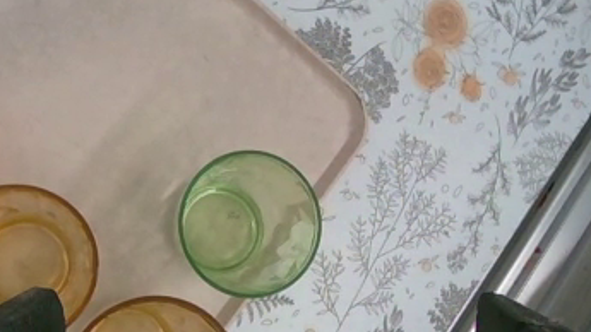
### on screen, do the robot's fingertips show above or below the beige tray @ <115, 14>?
Below.

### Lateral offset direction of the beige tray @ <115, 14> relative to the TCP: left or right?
Left.

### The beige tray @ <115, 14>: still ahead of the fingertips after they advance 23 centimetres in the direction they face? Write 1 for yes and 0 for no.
1

